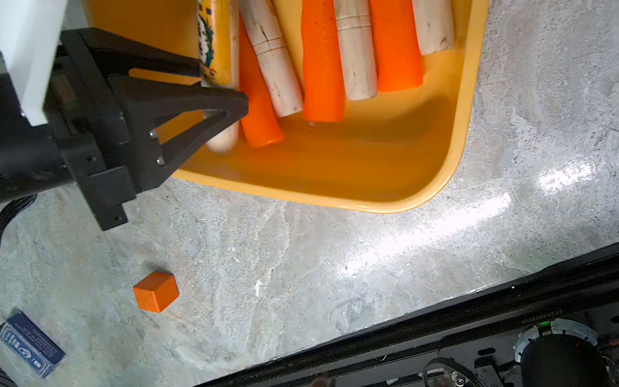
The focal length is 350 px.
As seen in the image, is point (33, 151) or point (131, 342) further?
point (131, 342)

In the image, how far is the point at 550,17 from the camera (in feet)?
0.65

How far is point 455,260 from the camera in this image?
0.29 metres

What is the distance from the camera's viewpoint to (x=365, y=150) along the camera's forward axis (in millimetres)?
272

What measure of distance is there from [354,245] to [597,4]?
0.24m

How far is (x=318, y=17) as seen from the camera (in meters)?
0.25

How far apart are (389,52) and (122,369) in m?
0.57

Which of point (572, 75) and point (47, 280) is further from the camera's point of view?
point (47, 280)

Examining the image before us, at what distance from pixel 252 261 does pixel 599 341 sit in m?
0.32

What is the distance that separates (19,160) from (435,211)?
0.26 meters

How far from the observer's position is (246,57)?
0.27 meters

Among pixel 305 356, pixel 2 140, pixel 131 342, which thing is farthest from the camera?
pixel 131 342

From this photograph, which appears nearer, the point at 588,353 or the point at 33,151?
the point at 33,151

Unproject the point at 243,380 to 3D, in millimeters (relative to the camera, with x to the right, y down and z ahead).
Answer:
(-79, 227, 481)

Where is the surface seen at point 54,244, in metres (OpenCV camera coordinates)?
(-0.313, 0.060, 0.517)

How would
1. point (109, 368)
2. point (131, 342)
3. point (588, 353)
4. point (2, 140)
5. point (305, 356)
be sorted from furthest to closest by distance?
1. point (109, 368)
2. point (131, 342)
3. point (305, 356)
4. point (588, 353)
5. point (2, 140)

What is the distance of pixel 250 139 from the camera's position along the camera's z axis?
0.925ft

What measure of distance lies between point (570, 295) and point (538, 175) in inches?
3.98

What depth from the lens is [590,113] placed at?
0.21m

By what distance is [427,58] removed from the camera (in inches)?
9.18

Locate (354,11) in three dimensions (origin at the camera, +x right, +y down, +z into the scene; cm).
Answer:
(3.1, -10.9, 22.6)

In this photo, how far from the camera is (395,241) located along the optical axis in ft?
1.00

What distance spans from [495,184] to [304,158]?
0.486 ft
